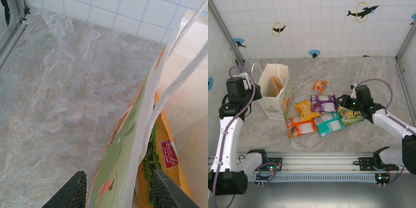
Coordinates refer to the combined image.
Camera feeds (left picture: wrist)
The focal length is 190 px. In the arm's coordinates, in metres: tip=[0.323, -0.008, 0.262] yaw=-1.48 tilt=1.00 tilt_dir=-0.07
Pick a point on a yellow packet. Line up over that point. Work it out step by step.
Yellow packet: at (163, 158)
Where the gripper would land: (84, 205)
Offset right in the picture ≈ 0.079 m
Offset up in the picture ≈ 0.045 m
Picture right, in the arm's axes = (cos(yaw), sin(yaw)) = (cos(-1.48), sin(-1.48)) = (0.091, -0.996)
Picture up, in the arm's axes = (-sin(yaw), cos(yaw)) = (0.996, 0.091)
Move = offset right × picture right + offset up × picture up = 0.079 × (0.091, -0.996) + 0.045 × (0.996, 0.091) = (0.052, -0.075) m
Goal = tip + move = (0.323, -0.008) + (0.052, -0.075) = (0.375, -0.083) m
Distance to move = √(0.052² + (-0.075)²) = 0.091 m
Lined up before the move (within 0.02 m)? 0.091 ≥ 0.02, so no
